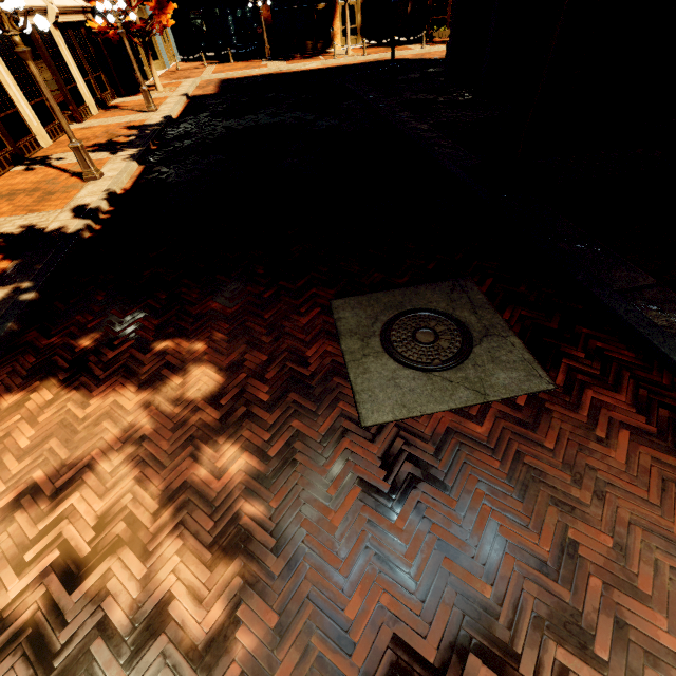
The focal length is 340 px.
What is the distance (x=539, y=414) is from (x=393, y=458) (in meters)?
1.51

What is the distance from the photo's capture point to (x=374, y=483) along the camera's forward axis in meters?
2.94

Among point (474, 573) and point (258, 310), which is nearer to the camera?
point (474, 573)

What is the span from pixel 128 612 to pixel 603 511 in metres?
3.66

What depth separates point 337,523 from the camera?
2.74 metres

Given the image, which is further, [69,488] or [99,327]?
[99,327]

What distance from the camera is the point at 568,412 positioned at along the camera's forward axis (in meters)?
3.27

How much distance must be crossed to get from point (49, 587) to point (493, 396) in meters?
4.11

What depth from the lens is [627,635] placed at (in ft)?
7.06

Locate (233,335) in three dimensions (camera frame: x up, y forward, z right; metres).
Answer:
(0.03, 4.42, -1.36)

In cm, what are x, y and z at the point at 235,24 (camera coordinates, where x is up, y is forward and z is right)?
(3084, 3328, -1014)

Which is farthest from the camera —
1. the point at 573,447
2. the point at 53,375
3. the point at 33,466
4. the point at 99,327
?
the point at 99,327

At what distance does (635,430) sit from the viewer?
122 inches

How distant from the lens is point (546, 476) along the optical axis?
287 centimetres

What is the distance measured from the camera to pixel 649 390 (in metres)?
3.38

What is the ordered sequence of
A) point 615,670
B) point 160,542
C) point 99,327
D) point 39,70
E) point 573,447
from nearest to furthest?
point 615,670
point 160,542
point 573,447
point 99,327
point 39,70

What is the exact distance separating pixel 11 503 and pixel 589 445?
5.26 metres

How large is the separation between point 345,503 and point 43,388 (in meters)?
3.85

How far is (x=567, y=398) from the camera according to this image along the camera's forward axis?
3.38m

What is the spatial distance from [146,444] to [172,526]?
94cm

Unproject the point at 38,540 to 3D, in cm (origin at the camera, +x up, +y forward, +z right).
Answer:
(-169, 283, -251)

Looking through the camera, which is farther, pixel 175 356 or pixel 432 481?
pixel 175 356

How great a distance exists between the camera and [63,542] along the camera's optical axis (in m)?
2.80
